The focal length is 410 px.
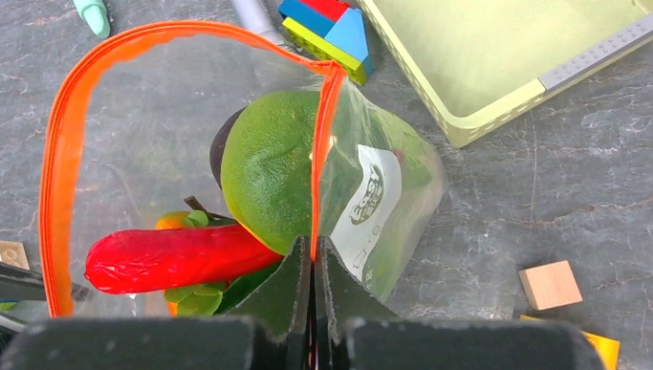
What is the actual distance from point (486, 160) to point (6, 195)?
0.557 meters

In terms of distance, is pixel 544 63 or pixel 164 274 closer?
pixel 164 274

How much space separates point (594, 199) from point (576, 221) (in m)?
0.022

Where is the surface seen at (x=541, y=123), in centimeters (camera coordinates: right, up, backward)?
(18.2, 5.2, -35.3)

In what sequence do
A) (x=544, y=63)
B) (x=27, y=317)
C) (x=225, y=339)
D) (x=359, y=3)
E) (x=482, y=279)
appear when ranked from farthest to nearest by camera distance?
(x=27, y=317) → (x=359, y=3) → (x=544, y=63) → (x=482, y=279) → (x=225, y=339)

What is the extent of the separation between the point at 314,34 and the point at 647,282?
1.123ft

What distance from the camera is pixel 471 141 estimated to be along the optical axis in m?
0.357

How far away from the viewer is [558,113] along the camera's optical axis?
351 millimetres

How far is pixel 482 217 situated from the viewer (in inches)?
13.72

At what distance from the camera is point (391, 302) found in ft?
1.154

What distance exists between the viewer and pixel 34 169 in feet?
1.638

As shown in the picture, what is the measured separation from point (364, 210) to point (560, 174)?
24.9cm

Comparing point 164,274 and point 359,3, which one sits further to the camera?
point 359,3

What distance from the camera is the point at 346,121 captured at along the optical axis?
0.488 ft

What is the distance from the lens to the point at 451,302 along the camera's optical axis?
1.113 ft

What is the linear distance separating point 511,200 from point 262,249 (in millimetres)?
238

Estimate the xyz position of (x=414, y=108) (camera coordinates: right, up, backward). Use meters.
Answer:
(0.081, 0.071, -0.386)

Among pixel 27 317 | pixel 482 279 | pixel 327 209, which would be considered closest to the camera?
pixel 327 209

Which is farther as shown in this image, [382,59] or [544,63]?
[382,59]

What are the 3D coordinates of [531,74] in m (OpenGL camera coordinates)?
(0.177, 0.096, -0.363)

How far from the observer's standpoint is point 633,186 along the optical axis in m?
0.324

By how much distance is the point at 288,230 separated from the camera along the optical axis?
0.145 metres

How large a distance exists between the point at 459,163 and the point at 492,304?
121 millimetres
